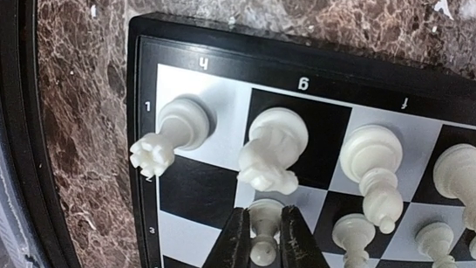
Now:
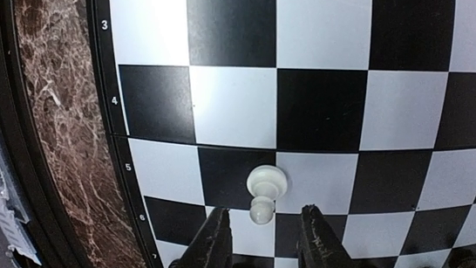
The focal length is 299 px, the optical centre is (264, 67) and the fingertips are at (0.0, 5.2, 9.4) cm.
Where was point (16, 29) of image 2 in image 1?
[49, 158]
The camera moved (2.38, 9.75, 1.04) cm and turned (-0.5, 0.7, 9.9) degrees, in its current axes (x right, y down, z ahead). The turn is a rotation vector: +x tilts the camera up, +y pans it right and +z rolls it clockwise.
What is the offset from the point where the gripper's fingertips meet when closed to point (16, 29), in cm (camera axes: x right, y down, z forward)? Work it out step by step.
Match in image 1: (49, 158)
Lens distortion: too large to triangulate
Depth ≈ 13.1 cm
Right of the camera ≈ -14.4 cm
Down from the camera ≈ -2.2 cm
Offset = (right, down, depth) − fingertips = (-14.4, -2.2, 13.1) − (0.0, 5.2, 9.4) = (-14.4, -7.4, 3.7) cm
Between the fingers? no
